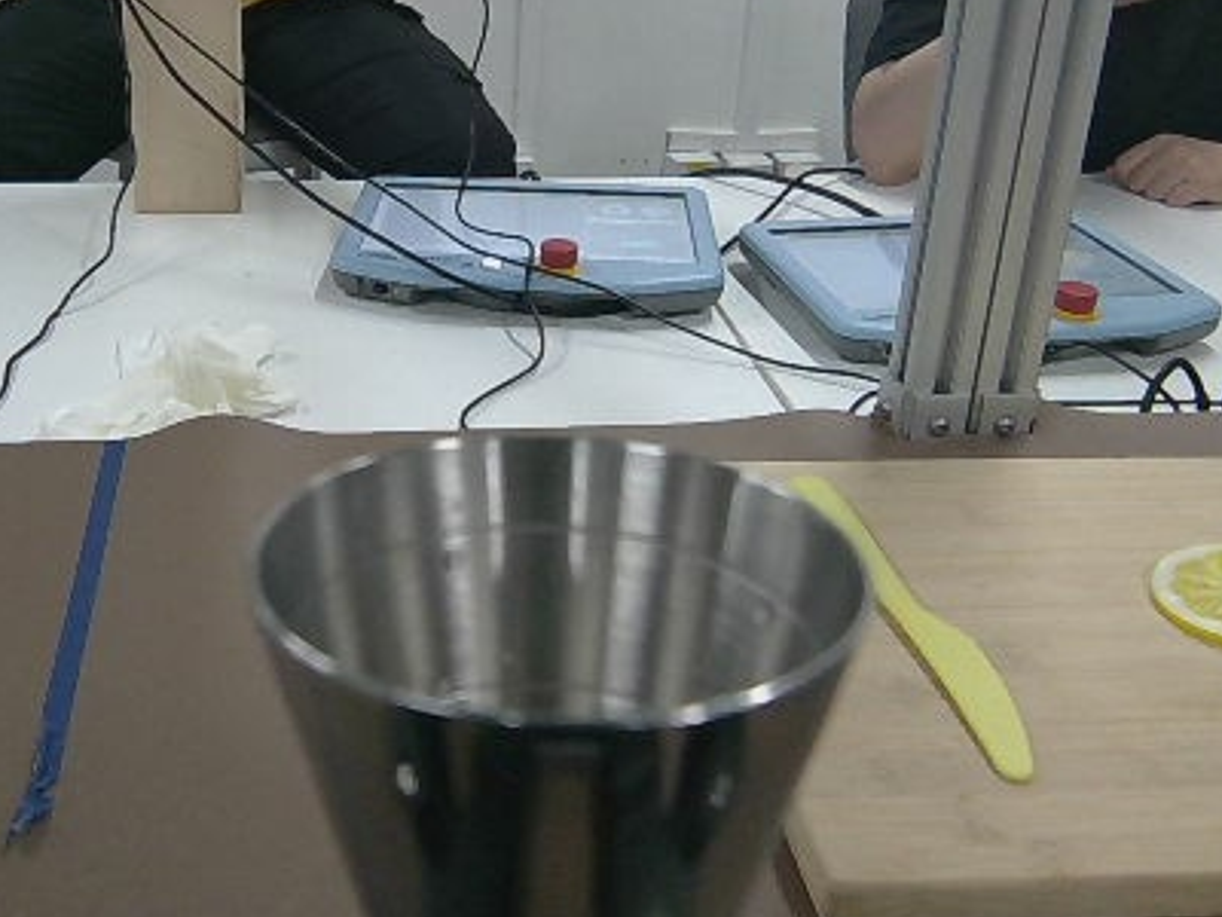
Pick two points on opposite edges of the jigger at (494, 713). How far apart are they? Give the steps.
Actual size ~ 8.0 cm
Edges: (291, 713), (823, 713)
Size in the image = 823 - 291 = 532 px
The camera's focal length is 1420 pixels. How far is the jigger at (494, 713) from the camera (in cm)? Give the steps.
Distance from the camera = focal length * actual size / size in the image = 1420 * 8.0 / 532 = 21.4 cm
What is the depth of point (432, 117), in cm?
145.6
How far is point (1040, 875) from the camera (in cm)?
40.2
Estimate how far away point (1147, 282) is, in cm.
106.2
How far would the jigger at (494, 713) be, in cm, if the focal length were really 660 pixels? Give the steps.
Distance from the camera = focal length * actual size / size in the image = 660 * 8.0 / 532 = 9.9 cm
